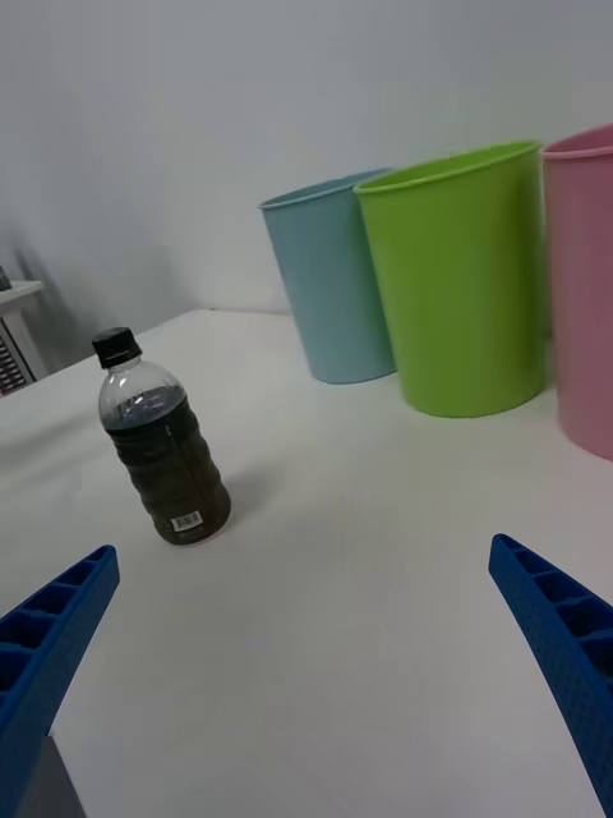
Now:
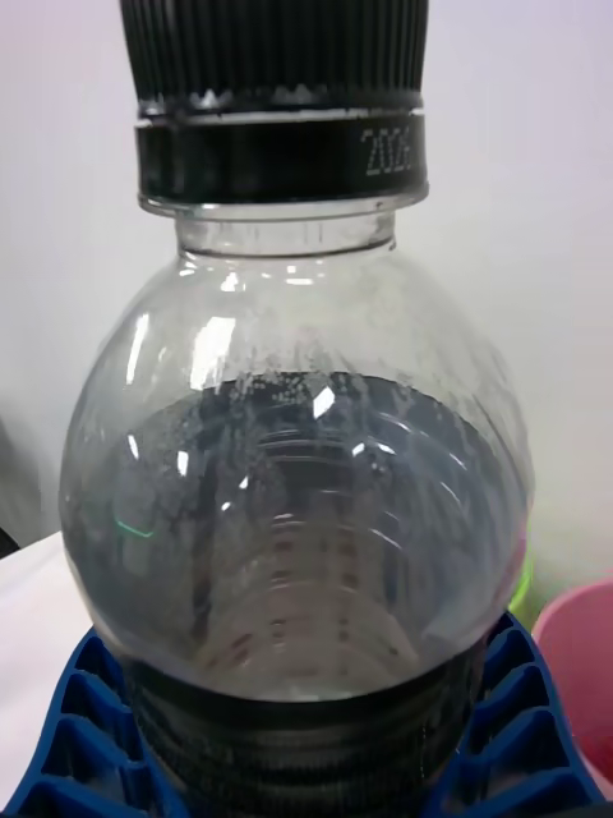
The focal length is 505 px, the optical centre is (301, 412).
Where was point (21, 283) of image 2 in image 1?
[65, 113]
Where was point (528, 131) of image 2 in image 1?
out of view
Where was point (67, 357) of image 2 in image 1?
[119, 179]
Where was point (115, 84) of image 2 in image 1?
out of view
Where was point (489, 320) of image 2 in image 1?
out of view
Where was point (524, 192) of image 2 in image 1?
out of view
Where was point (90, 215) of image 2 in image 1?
out of view
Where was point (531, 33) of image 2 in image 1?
out of view
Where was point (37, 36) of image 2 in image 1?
out of view
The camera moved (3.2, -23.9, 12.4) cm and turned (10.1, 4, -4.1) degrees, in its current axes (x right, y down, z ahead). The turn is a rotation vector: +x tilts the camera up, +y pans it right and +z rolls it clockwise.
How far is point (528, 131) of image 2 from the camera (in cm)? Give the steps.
Same point in image 1: out of view, so can't triangulate
Depth ~ 33.8 cm
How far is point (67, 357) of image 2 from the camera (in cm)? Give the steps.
Same point in image 1: (119, 179)
Lens distortion: small
Corrected for the turn = (119, 179) rotated by (-10.1, -4, 4.1) degrees = (105, 262)
Shift in y = 262 - 357 = -95 px
Pixels from centre = 262 - 412 = -150 px
Depth = (focal length * move down - pixels from centre * move ahead) / shift = (505 * (-23.9) - (-150) * 12.4) / (-95) = (-12069.5 - (-1860)) / (-95) = -10209.5 / (-95) = 107.5 cm
